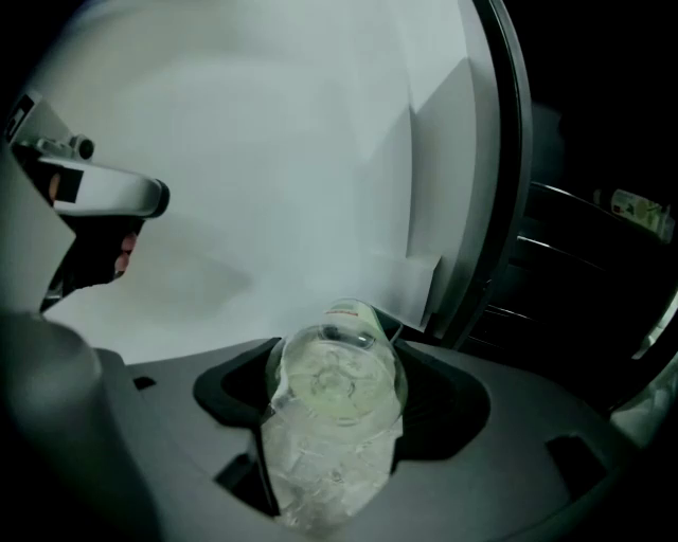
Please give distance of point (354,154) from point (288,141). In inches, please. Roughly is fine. 9 in
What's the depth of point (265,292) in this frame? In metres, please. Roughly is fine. 0.35 m
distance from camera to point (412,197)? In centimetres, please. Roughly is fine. 48 cm
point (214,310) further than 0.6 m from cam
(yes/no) no
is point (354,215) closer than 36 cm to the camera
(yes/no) no
